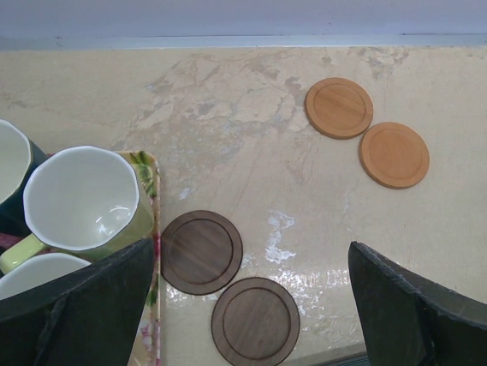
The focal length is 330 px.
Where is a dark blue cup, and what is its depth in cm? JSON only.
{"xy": [15, 156], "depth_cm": 26.9}
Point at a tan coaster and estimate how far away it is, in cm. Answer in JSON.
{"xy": [394, 154], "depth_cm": 41.6}
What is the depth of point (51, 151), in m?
0.380
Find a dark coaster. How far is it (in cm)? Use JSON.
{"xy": [201, 244], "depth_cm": 35.7}
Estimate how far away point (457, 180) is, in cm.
42.0
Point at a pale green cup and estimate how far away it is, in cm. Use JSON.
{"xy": [87, 206], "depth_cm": 32.1}
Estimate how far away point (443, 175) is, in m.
0.421
